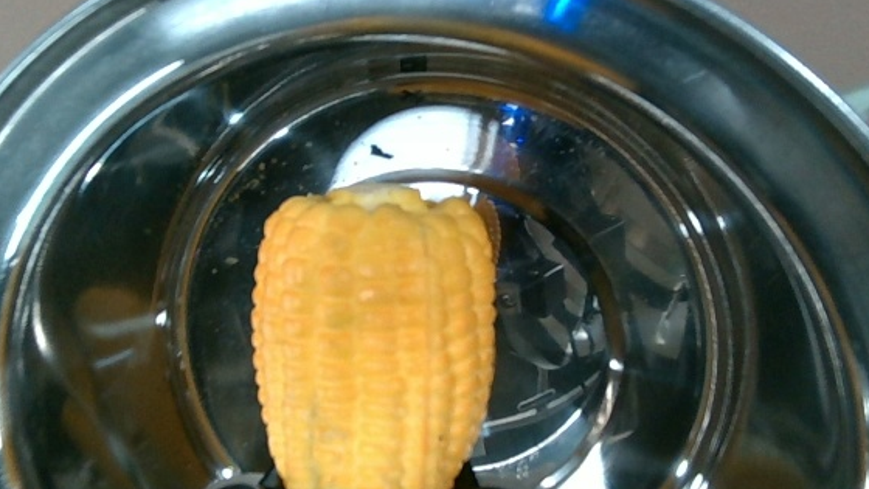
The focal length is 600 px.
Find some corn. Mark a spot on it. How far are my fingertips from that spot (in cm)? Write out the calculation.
Where the fingertips would meet: pixel (383, 454), depth ≈ 16.4 cm
Corn: pixel (376, 278), depth ≈ 10.9 cm
Ahead = object depth − fingertip depth = 10.9 − 16.4 = -5.5 cm
Right of the fingertips ≈ 0.2 cm
Down from the fingertips ≈ -5.2 cm
Distance = √(ahead² + right² + down²) = √((-5.5)² + 0.2² + (-5.2)²) = 7.6 cm
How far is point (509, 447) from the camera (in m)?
0.202
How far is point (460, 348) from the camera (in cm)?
11.5
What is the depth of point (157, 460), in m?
0.190
